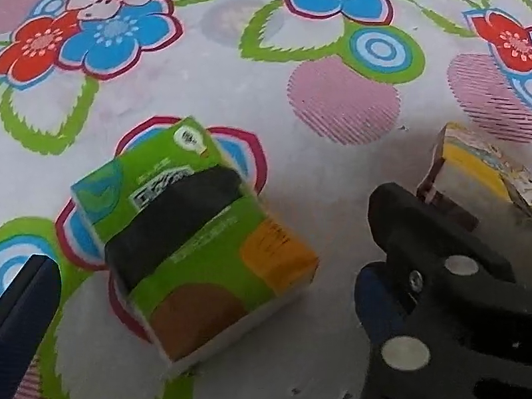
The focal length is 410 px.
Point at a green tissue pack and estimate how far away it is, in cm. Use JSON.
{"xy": [193, 250], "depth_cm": 11.5}
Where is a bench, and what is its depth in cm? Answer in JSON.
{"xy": [334, 16], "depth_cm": 21.8}
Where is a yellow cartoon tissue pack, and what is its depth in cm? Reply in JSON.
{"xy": [494, 196], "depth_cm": 8.3}
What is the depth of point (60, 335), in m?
0.13
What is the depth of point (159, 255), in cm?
11.6
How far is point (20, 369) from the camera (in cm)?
8.1
